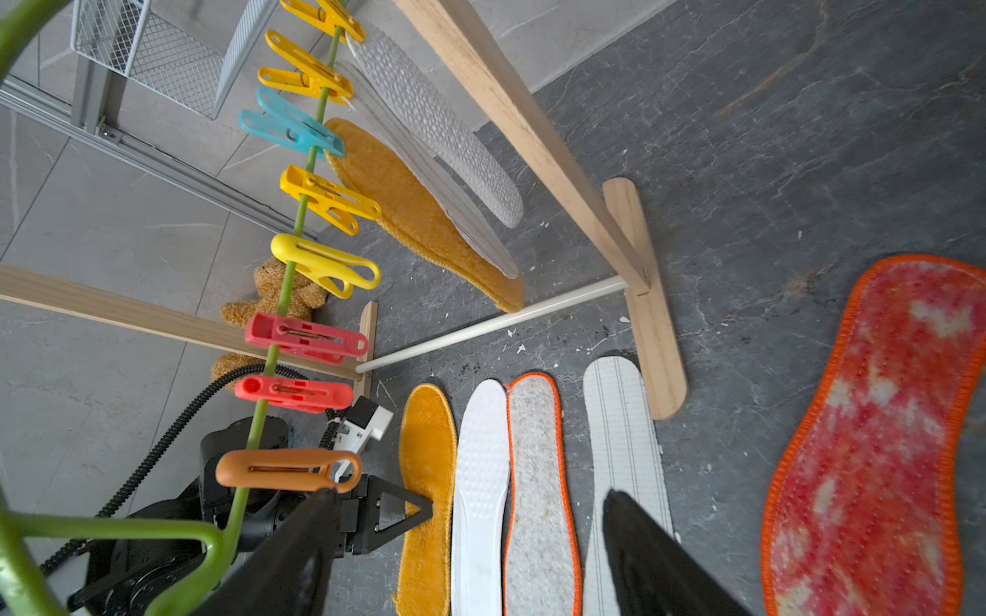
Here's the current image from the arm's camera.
Q: After a vertical cut through the gripper's center, which piece, left or right, should I keep to hold on to the yellow clip near (316, 78)?
1) right 2) left
A: 2
Q: Would the NumPy slice img[:, img.shape[1] // 2:] include the yellow clip near (316, 78)?
1) yes 2) no
A: 2
